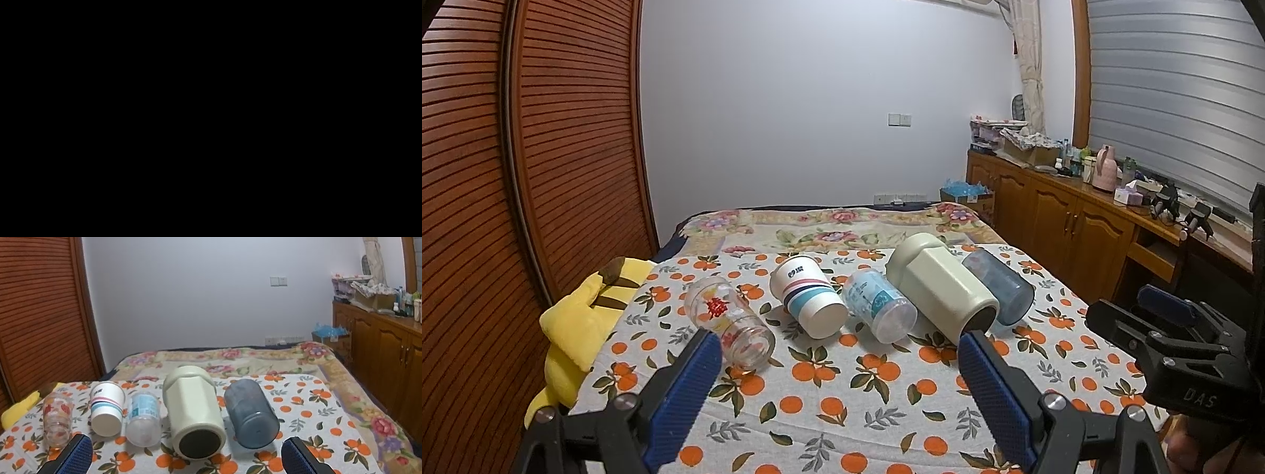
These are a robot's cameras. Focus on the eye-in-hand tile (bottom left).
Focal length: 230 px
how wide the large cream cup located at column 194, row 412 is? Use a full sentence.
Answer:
Side to side, the width of the large cream cup located at column 194, row 412 is about 0.070 m.
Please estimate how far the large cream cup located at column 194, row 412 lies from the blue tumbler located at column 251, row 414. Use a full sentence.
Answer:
The large cream cup located at column 194, row 412 and the blue tumbler located at column 251, row 414 are 0.075 m apart.
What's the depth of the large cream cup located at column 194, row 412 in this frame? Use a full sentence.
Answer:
The scene depth at the large cream cup located at column 194, row 412 is 0.287 m.
